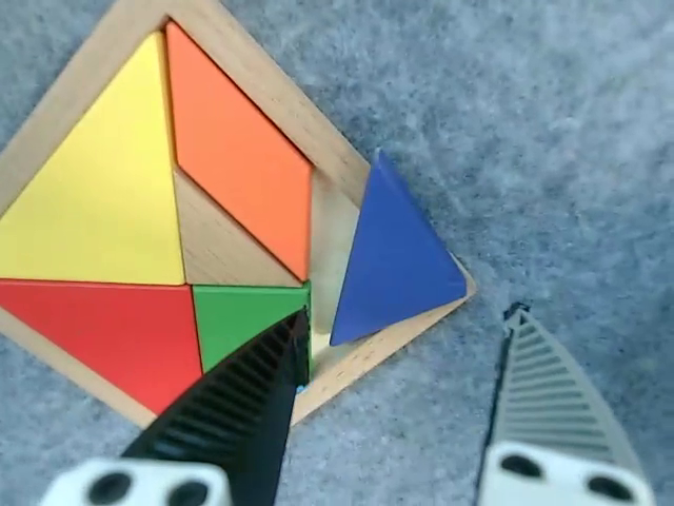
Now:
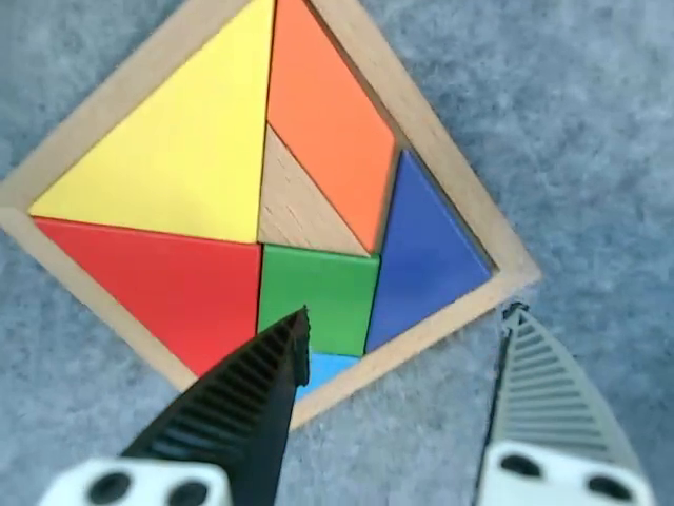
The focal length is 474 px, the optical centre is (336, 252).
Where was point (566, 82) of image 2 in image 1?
[475, 96]
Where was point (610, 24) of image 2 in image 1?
[511, 33]
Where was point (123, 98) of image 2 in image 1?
[30, 157]
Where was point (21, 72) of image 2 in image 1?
out of view
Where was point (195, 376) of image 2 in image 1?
[151, 411]
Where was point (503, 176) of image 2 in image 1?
[427, 194]
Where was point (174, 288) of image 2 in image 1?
[114, 332]
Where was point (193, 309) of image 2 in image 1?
[136, 350]
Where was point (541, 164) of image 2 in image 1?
[464, 179]
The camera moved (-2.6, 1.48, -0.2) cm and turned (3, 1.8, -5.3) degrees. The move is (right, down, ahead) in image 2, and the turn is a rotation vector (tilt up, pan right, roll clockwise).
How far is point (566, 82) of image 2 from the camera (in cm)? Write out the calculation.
In image 1: (475, 96)
Lens distortion: small
Without the rotation = (475, 96) rotated by (-3, -1.8, 5.3) degrees = (469, 137)
Parallax in x = 469 - 566 = -97 px
Pixels from centre = 469 - 336 = 133 px
Depth = (focal length * move right - pixels from centre * move ahead) / parallax = (474 * (-2.6) - 133 * (-0.2)) / (-97) = (-1232.4 - (-26.6)) / (-97) = -1205.8 / (-97) = 12.4 cm
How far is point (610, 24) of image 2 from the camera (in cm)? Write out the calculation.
In image 1: (511, 33)
Lens distortion: small
Without the rotation = (511, 33) rotated by (-3, -1.8, 5.3) degrees = (508, 80)
Parallax in x = 508 - 610 = -102 px
Pixels from centre = 508 - 336 = 172 px
Depth = (focal length * move right - pixels from centre * move ahead) / parallax = (474 * (-2.6) - 172 * (-0.2)) / (-102) = (-1232.4 - (-34.4)) / (-102) = -1198 / (-102) = 11.7 cm
